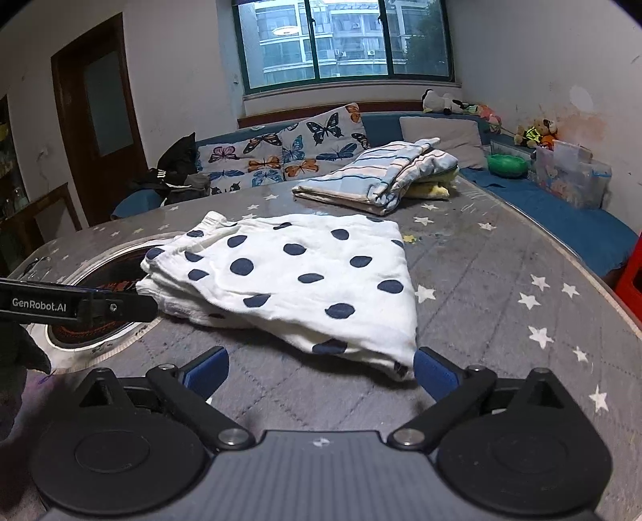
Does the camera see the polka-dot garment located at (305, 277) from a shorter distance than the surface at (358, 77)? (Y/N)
Y

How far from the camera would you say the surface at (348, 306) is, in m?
0.212

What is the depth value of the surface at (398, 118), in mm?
1820

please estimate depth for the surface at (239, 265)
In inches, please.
10.3

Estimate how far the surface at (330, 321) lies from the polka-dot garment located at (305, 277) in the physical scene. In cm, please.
6.4

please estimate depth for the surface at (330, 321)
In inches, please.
7.7

